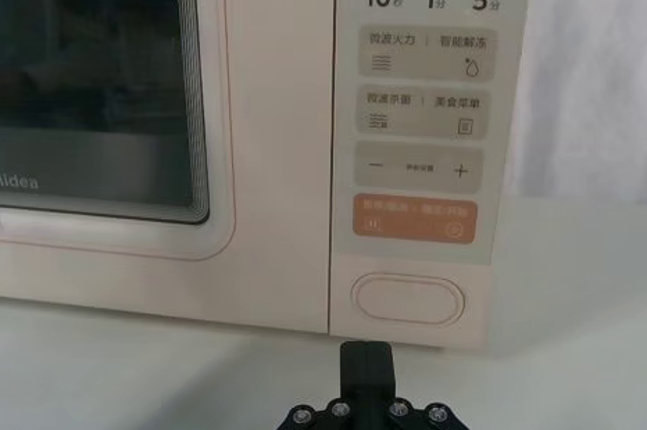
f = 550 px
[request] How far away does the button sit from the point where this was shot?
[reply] ~28.1 cm
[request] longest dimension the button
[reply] ~5.7 cm
